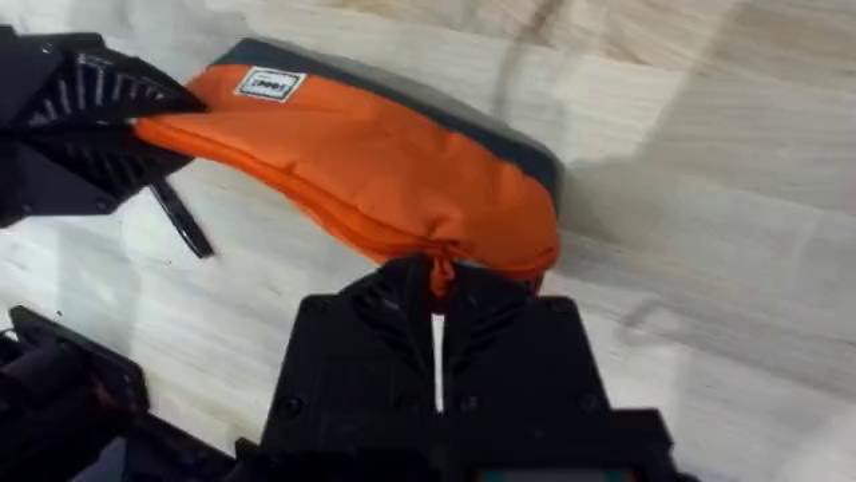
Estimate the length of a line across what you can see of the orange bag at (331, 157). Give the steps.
Actual span: about 19.3 cm
Edge pixels: (208, 108), (558, 249)
Apparent span = sqrt((558 - 208)^2 + (249 - 108)^2) = 377 px
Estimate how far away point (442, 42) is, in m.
0.26
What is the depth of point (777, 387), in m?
0.26
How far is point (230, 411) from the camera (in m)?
0.48
